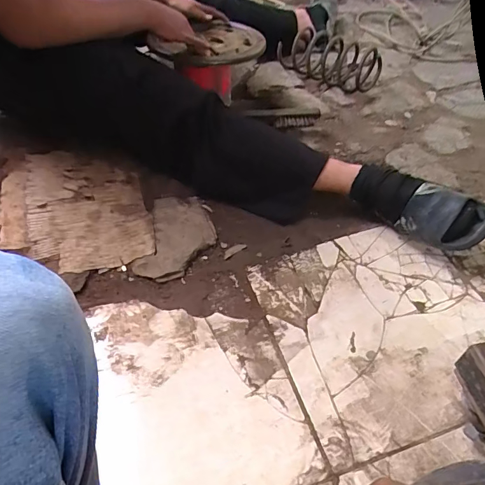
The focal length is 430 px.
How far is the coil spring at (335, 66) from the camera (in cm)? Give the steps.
Opposite edges: (279, 44), (380, 75)
Physical span ≈ 31.5 cm
Span in the image = √((380 - 279)² + (75 - 44)²) = 106 px
Depth = focal length × physical span / span in the image = 430 × 31.5 / 106 = 127.8 cm
